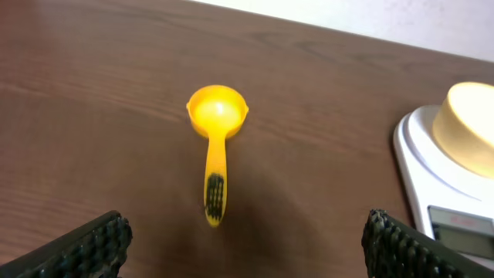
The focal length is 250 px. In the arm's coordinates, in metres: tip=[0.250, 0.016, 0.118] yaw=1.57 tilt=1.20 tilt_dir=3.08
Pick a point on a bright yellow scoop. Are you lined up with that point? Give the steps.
Bright yellow scoop: pixel (217, 106)
Spot straight below the gripper: below the picture
Error right in the picture ≈ -0.022 m
Error up in the picture ≈ 0.189 m
Picture right, in the arm's axes = (cos(yaw), sin(yaw)) = (cos(1.57), sin(1.57)) = (0.001, 1.000)
Picture up, in the arm's axes = (-sin(yaw), cos(yaw)) = (-1.000, 0.001)
Move = error right × picture right + error up × picture up = -0.022 × (0.001, 1.000) + 0.189 × (-1.000, 0.001) = (-0.189, -0.022) m
New position = tip + move = (0.250, 0.016) + (-0.189, -0.022) = (0.061, -0.006) m
Length of the move = √((-0.189)² + (-0.022)²) = 0.190 m
Lined up (within 0.02 m)? 0.190 ≥ 0.02, so no
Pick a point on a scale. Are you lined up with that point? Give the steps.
Scale: pixel (450, 193)
Spot straight below the gripper: below the picture
Error right in the picture ≈ 0.225 m
Error up in the picture ≈ 0.093 m
Picture right, in the arm's axes = (cos(yaw), sin(yaw)) = (cos(1.57), sin(1.57)) = (0.001, 1.000)
Picture up, in the arm's axes = (-sin(yaw), cos(yaw)) = (-1.000, 0.001)
Move = error right × picture right + error up × picture up = 0.225 × (0.001, 1.000) + 0.093 × (-1.000, 0.001) = (-0.093, 0.225) m
New position = tip + move = (0.250, 0.016) + (-0.093, 0.225) = (0.157, 0.241) m
Length of the move = √((-0.093)² + 0.225²) = 0.243 m
Lined up (within 0.02 m)? 0.243 ≥ 0.02, so no
